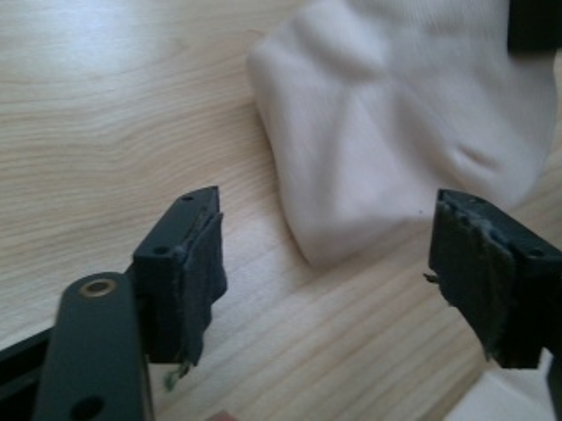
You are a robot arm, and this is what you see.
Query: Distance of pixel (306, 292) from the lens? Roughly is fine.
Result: roughly 13 centimetres
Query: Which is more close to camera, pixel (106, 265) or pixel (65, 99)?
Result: pixel (106, 265)
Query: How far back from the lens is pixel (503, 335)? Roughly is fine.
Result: roughly 7 centimetres
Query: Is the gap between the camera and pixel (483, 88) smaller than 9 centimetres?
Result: nope
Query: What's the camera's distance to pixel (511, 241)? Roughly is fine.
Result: roughly 7 centimetres
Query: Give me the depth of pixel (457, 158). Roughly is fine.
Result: roughly 11 centimetres
